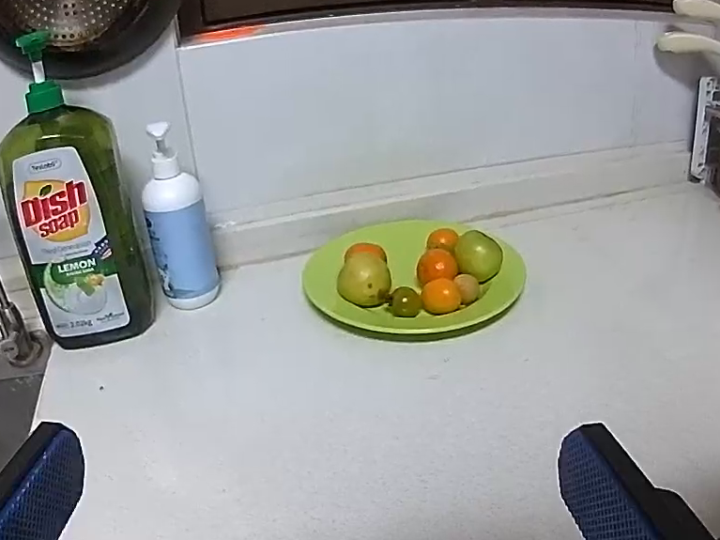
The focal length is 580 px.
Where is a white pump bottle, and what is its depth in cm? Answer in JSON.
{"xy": [179, 238], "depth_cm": 53.1}
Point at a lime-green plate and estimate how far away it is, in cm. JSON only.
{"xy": [490, 302], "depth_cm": 50.3}
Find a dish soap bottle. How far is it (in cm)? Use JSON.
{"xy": [72, 218], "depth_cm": 46.2}
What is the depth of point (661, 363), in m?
0.417
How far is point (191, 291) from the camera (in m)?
0.560
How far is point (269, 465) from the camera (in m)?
0.377
